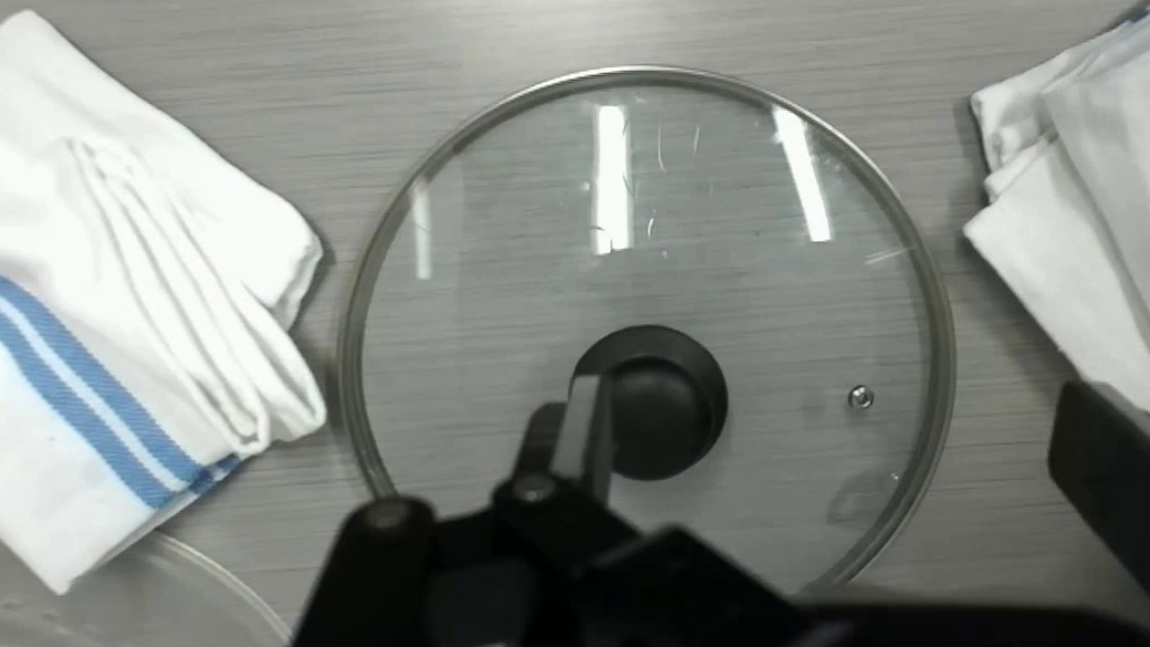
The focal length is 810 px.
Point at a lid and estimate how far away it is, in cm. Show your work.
Pixel: (644, 200)
Endpoints: (366, 249), (952, 375)
Span in pixels = √((952 − 366)² + (375 − 249)²) = 599 px
Real span ≈ 24.4 cm
Depth = focal length × real span / span in pixels = 810 × 24.4 / 599 = 33.0 cm
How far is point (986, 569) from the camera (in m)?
0.36
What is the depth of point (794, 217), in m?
0.32
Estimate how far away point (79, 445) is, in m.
0.32
